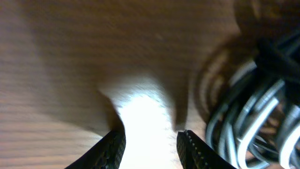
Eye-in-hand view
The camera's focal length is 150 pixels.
Query: Tell me the distance from the viewpoint to the blurred coil near (253, 108).
Result: The blurred coil near (253, 108) has a depth from the camera of 7.8 cm.
Query: Please tell me the depth of the surface at (281, 34) as seen from the camera.
Result: The camera is separated from the surface at (281, 34) by 7.7 cm.
Query: Check: the surface at (102, 71) nearer than 10 cm to camera? True or false?
Result: true
Query: Guess how far the surface at (6, 61) is from the lens.
Result: In camera coordinates, the surface at (6, 61) has a depth of 6.3 cm.
Query: Range to the surface at (96, 33)?
Result: By my estimate, the surface at (96, 33) is 6.3 cm from the camera.
Query: Estimate the true distance between the blurred coil near (253, 108) and the surface at (281, 34).
Result: A straight line from the blurred coil near (253, 108) to the surface at (281, 34) would be 4.0 cm long.
Query: Give the depth of the surface at (150, 141) relative to the camera.
Result: Relative to the camera, the surface at (150, 141) sits at a depth of 10.2 cm.
Query: So how far away from us is the surface at (186, 55) in this picture?
Result: The surface at (186, 55) is at a depth of 7.4 cm.
